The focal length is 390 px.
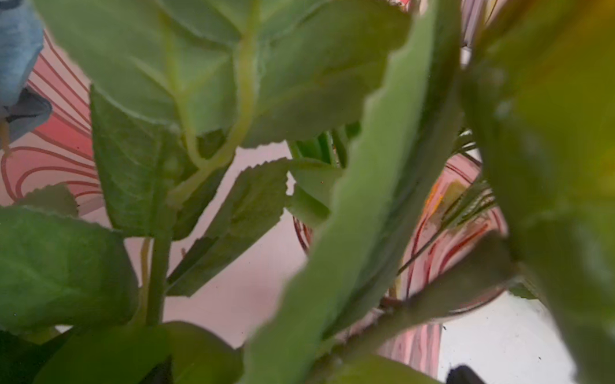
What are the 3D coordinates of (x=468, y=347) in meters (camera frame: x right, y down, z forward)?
(0.142, 0.127, 0.350)

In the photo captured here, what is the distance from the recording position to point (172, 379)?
0.099 metres

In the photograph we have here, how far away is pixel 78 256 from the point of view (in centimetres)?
9.1

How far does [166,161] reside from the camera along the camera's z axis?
0.289 feet

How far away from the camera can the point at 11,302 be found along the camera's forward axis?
87mm

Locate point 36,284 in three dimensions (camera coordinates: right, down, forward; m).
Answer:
(-0.060, 0.019, 0.088)

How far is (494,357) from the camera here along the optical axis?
344mm

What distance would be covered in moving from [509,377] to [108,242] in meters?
0.349

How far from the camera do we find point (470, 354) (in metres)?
0.346

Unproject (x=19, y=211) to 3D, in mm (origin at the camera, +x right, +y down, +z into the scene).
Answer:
(-63, 4, 84)

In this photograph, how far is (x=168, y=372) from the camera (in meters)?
0.094

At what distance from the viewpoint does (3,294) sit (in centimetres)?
8.6

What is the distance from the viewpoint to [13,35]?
4.60 inches
